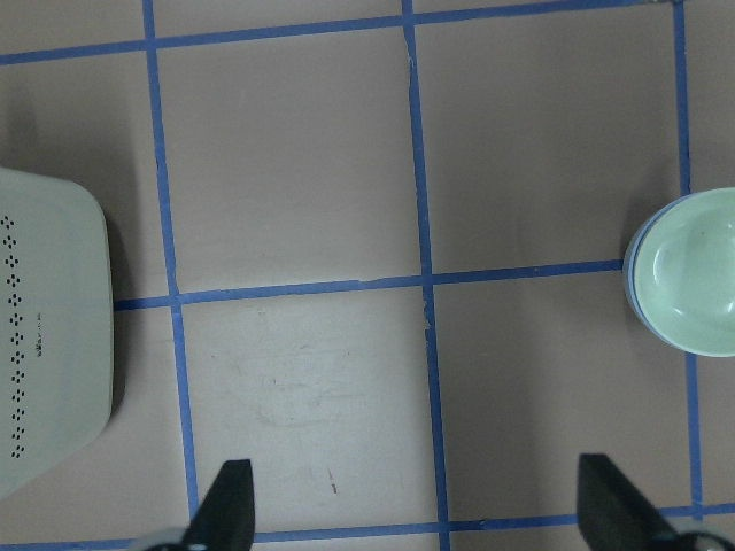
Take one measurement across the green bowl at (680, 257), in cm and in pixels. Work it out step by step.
Real size ≈ 12.6 cm
Edge pixels: (679, 200), (679, 347)
Size in the image = 347 − 200 = 147 px
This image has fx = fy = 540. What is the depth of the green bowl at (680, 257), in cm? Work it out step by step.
Depth = focal length × real size ÷ size in the image = 540 × 12.6 ÷ 147 = 46.3 cm
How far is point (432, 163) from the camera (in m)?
0.487
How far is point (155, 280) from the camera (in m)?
0.510
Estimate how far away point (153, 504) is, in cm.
53.6
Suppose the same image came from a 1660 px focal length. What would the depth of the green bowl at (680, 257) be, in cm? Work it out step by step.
Depth = focal length × real size ÷ size in the image = 1660 × 12.6 ÷ 147 = 142.3 cm
